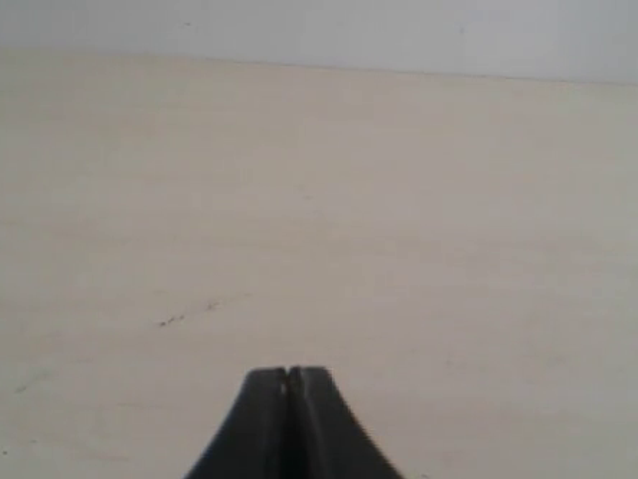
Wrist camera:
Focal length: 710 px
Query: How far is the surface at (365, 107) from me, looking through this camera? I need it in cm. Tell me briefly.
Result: Roughly 60.9 cm.
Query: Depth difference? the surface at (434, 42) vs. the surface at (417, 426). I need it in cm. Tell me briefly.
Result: Around 33.0 cm, I think.
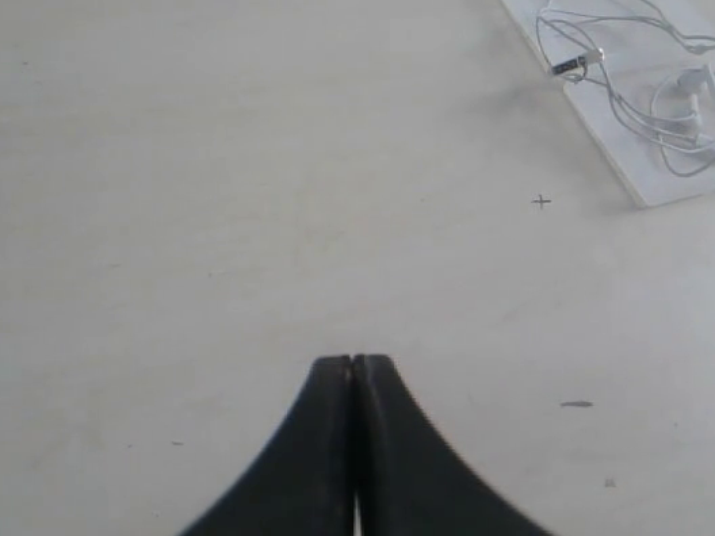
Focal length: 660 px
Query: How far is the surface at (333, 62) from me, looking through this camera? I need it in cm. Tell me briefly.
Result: Roughly 37.4 cm.
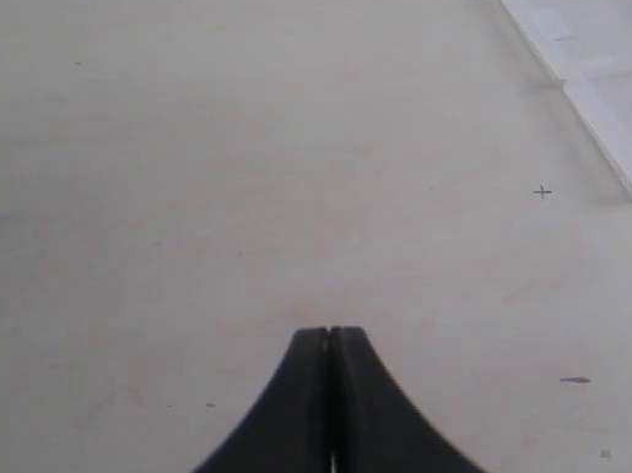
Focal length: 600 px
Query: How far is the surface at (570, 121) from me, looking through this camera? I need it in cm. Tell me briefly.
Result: Roughly 36.5 cm.
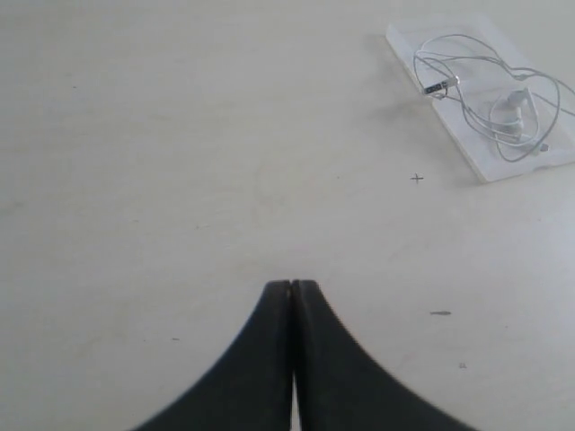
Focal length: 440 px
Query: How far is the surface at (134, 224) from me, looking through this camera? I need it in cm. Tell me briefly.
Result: Roughly 29.2 cm.
